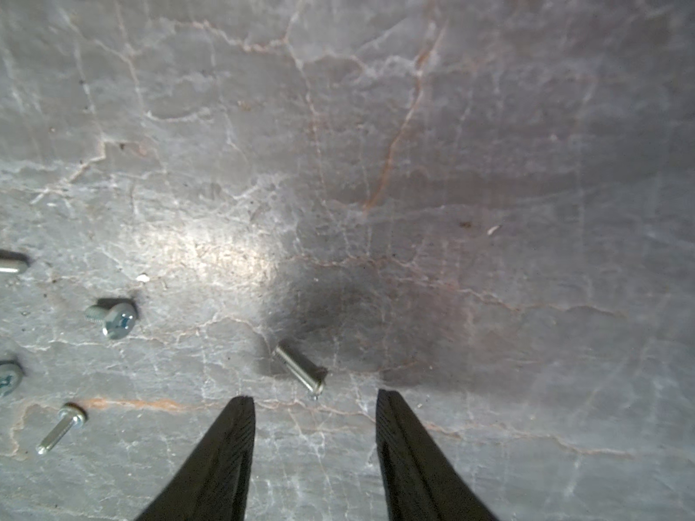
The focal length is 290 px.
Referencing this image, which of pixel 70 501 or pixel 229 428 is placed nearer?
pixel 229 428

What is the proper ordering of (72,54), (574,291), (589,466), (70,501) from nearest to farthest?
(72,54) → (574,291) → (589,466) → (70,501)

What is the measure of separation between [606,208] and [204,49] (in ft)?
0.365

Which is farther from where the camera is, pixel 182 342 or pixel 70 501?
pixel 70 501

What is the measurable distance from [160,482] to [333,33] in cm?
19.0

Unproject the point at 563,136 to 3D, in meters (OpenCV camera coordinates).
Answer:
(0.053, -0.029, 0.078)

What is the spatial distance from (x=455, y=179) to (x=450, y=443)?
0.097 meters

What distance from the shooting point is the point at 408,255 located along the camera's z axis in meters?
0.090

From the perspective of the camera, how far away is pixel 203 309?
3.85 inches

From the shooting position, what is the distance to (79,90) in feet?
0.230

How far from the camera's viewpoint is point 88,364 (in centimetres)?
10.8

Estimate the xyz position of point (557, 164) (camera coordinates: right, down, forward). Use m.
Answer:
(0.053, -0.023, 0.081)

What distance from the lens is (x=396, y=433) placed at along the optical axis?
0.085 metres

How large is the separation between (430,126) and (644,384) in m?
0.108

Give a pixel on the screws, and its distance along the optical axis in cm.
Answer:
(115,318), 9.0 cm

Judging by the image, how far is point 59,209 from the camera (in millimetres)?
83

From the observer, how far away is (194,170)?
7.9 centimetres

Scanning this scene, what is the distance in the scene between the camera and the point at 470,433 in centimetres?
12.0
